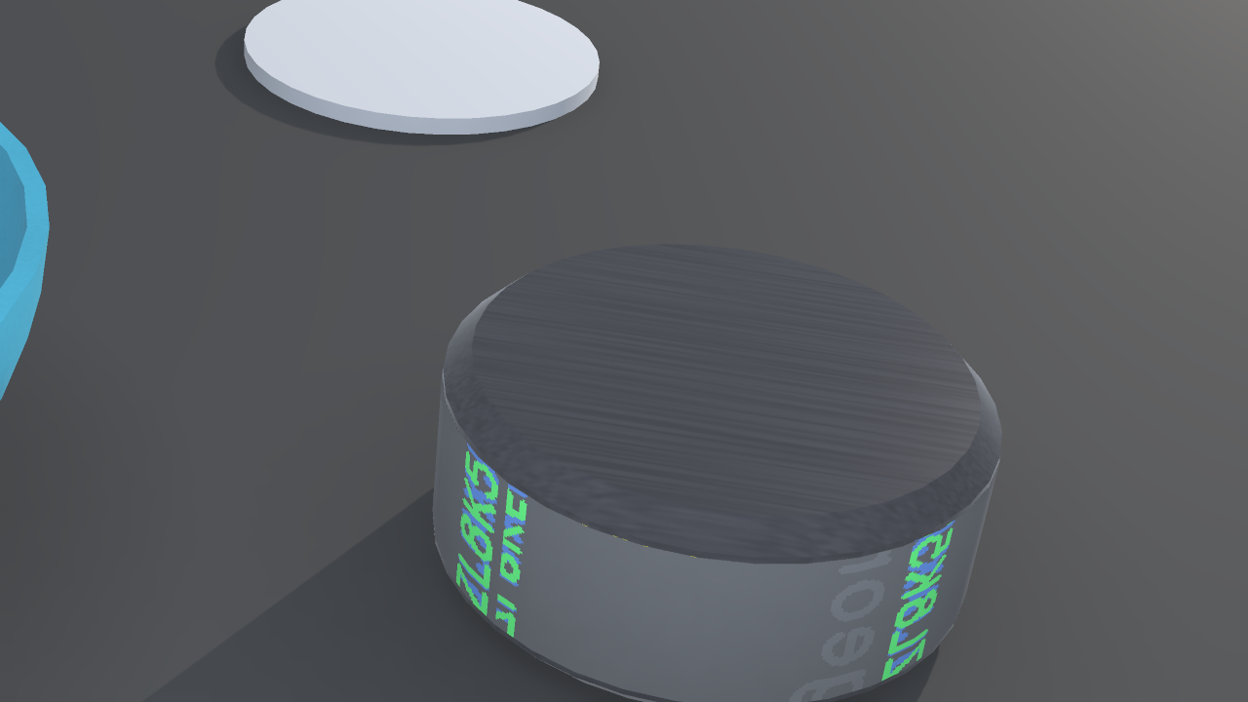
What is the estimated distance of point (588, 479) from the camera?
0.253 m

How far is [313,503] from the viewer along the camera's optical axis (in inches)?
11.78

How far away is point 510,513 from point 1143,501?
0.412ft

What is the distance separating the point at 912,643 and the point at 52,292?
0.175 m

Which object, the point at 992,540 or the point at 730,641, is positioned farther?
the point at 992,540

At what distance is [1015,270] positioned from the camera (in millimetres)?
397

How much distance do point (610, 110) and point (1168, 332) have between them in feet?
0.467

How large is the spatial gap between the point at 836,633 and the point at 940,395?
0.143ft

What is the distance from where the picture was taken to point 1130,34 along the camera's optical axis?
1.749ft

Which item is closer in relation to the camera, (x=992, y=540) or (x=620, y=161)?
(x=992, y=540)

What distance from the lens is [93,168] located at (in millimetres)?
392

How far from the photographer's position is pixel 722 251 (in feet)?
1.029

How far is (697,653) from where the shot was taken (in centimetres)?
25.6

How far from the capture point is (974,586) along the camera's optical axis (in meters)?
0.299

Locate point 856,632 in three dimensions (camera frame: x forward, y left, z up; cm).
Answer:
(26.0, -3.2, -3.9)

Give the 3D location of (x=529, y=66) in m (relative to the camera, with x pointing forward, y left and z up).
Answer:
(0.454, 0.023, 0.069)

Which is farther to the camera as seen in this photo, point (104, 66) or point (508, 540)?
point (104, 66)
